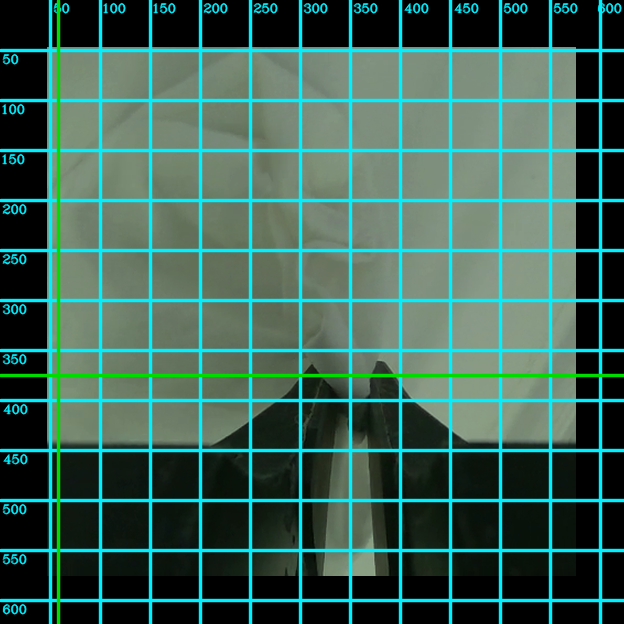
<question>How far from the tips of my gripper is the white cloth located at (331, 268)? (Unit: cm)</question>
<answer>3.1</answer>
